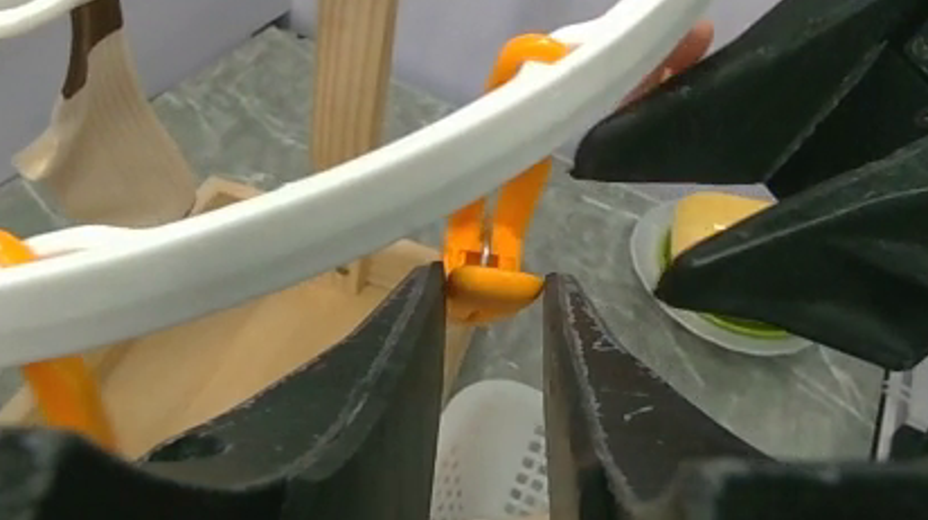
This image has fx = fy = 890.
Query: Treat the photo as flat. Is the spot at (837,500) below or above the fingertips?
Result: Below
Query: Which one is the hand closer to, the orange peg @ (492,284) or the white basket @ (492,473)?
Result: The orange peg
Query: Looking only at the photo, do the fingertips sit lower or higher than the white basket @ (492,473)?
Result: Higher
